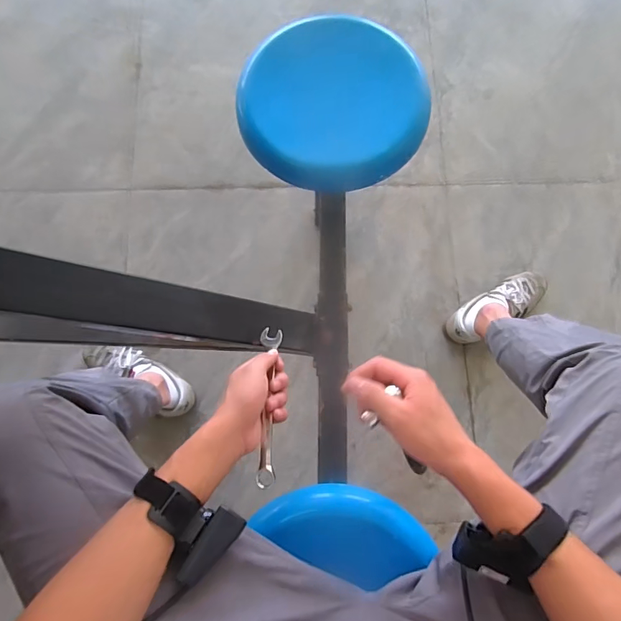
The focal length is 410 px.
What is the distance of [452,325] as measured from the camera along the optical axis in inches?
35.99

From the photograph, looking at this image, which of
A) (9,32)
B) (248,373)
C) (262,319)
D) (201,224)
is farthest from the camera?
(9,32)

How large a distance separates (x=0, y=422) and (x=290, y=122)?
0.520m

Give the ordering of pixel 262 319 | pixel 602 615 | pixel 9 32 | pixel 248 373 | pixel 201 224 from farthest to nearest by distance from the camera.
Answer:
pixel 9 32 > pixel 201 224 > pixel 262 319 > pixel 248 373 > pixel 602 615

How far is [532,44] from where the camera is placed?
3.819 ft

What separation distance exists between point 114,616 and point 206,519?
0.312 ft

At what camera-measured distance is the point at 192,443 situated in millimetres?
397

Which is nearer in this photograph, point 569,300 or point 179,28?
point 569,300

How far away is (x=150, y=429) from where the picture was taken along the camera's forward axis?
0.902 m

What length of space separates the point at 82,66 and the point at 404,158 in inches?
39.12

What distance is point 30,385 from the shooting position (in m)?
0.443

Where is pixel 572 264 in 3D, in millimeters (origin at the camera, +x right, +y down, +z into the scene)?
(638, -113, 999)

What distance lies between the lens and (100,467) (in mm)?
396

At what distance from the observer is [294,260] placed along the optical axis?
1067 mm

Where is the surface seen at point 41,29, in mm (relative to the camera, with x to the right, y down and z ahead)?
(-722, -754, 1099)

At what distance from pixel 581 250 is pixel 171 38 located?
1.211 metres

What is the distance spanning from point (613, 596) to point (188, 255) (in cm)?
90.8

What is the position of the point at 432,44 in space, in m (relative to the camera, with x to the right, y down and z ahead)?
(0.340, -0.739, 1.138)

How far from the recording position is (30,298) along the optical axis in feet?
1.336

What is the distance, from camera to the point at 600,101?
1141mm

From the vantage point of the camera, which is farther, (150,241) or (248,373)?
(150,241)

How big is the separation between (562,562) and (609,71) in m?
1.371

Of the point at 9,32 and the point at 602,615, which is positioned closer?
the point at 602,615
